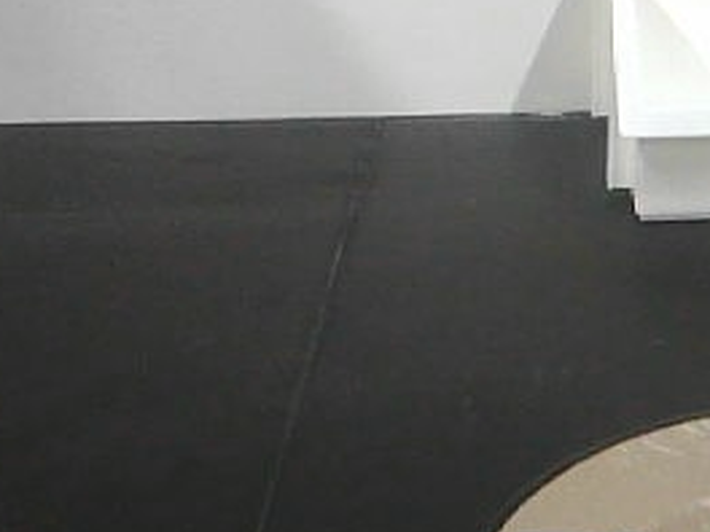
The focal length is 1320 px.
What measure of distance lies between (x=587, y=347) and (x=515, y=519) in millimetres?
190

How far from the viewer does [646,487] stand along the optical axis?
0.380 meters

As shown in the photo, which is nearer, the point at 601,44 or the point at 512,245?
the point at 512,245

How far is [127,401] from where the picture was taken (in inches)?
21.58

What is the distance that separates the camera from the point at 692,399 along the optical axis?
512 millimetres

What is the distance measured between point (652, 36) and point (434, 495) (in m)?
0.455

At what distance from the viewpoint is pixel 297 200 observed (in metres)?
0.751

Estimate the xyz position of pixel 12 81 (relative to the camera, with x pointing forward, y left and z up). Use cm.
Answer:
(91.7, 22.7, 12.3)

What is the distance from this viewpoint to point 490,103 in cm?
88.6

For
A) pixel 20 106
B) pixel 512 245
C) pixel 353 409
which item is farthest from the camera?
pixel 20 106

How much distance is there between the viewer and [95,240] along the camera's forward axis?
28.13 inches

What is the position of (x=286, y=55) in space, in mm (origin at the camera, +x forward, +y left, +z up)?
(890, 45, 140)

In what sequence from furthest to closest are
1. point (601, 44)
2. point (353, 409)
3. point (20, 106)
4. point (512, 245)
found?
point (20, 106) → point (601, 44) → point (512, 245) → point (353, 409)

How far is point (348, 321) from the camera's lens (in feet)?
1.968

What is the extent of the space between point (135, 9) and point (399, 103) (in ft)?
0.593

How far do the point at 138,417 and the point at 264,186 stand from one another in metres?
0.263

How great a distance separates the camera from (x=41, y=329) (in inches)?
24.35

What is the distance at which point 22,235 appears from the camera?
2.395 ft

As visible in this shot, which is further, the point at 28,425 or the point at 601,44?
the point at 601,44

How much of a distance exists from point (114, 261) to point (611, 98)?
270 mm

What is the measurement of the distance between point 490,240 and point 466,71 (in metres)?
0.236

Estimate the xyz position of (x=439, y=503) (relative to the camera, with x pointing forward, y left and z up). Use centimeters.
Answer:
(45.9, -2.9, -8.3)
